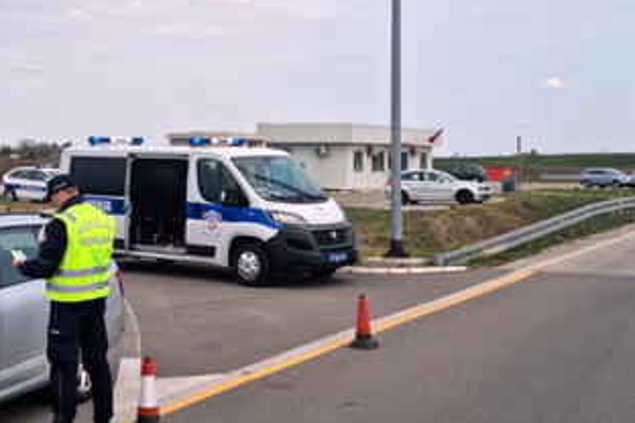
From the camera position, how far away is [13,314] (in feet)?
22.7

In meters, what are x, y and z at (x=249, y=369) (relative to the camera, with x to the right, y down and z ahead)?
(-0.65, 1.49, 9.30)

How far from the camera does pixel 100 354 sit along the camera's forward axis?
21.2 ft

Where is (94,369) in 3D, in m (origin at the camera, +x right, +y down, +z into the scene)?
(-1.49, 1.05, 6.45)

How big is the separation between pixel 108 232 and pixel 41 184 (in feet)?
115

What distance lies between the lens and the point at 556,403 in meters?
7.96

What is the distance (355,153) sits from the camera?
52.7 meters

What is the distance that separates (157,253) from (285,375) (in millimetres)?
7993

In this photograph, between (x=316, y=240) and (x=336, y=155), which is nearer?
(x=316, y=240)

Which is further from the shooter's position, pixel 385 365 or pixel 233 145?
pixel 233 145

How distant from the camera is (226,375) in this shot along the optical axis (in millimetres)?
8997

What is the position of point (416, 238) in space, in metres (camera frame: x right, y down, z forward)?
(2.28, 0.63, 22.90)

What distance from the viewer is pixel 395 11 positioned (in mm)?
19352

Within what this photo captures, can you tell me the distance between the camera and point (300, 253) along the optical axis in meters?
15.2

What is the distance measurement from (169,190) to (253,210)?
2.15m

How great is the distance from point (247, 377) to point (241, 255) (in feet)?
22.3

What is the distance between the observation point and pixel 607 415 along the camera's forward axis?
300 inches

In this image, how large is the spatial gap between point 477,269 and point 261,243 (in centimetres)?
507

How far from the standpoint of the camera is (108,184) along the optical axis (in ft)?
55.2

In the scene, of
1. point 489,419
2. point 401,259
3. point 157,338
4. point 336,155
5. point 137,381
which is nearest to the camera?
point 489,419

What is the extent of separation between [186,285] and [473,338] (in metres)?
6.14

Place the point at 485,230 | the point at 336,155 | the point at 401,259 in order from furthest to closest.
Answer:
the point at 336,155
the point at 485,230
the point at 401,259

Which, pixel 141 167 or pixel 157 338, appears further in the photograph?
pixel 141 167
